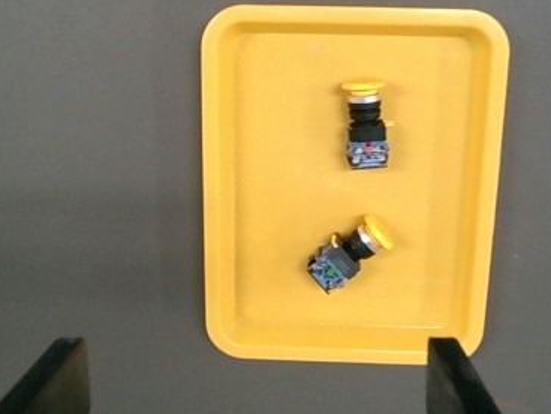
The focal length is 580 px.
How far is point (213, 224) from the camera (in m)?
0.53
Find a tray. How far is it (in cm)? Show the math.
Location: (282, 189)
Endpoints: (347, 360), (356, 8)
Size in the image = √((356 − 347)² + (360 − 8)²) = 352 px
Physical size ≈ 32.8 cm
Depth = focal length × physical size / size in the image = 580 × 32.8 / 352 = 54.0 cm
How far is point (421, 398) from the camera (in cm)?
59.4
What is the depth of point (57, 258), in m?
0.58
